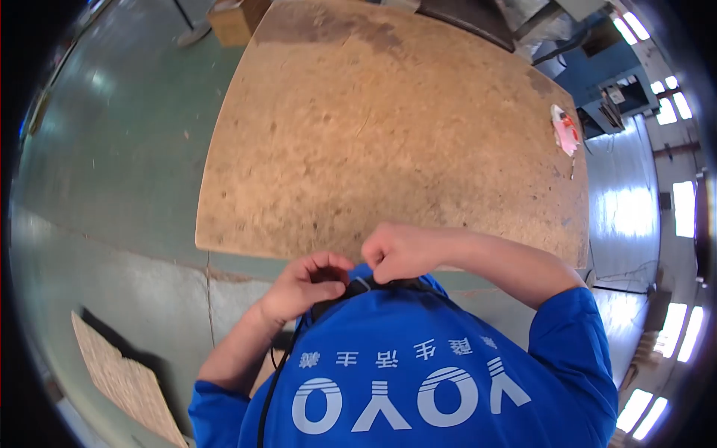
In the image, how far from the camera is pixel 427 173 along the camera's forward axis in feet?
1.962

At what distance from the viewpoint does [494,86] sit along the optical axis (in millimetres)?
647

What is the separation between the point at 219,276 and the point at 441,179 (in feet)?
4.293

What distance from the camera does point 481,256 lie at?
0.245 metres

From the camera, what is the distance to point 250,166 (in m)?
0.530

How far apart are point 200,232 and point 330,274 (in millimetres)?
423

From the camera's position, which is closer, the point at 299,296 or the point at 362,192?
the point at 299,296

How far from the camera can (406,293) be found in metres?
0.302

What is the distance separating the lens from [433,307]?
0.874 feet

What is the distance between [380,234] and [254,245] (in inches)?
15.00

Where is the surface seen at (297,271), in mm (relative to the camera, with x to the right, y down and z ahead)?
(-84, 59, 295)

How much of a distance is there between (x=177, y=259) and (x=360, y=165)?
4.604 feet

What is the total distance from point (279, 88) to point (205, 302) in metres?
1.333

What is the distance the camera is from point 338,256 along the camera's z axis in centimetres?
32.1

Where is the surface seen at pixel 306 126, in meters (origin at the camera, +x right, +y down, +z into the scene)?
(-0.143, -0.265, 0.554)

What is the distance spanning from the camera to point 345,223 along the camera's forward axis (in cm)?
56.4

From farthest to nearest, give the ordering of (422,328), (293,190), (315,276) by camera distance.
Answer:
(293,190)
(315,276)
(422,328)

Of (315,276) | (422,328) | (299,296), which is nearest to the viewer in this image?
(422,328)

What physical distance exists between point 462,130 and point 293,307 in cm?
66.8

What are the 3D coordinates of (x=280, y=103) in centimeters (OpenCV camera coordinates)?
(-22.4, -34.4, 54.4)

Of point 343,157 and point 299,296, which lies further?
point 343,157

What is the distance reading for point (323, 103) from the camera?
56.1cm
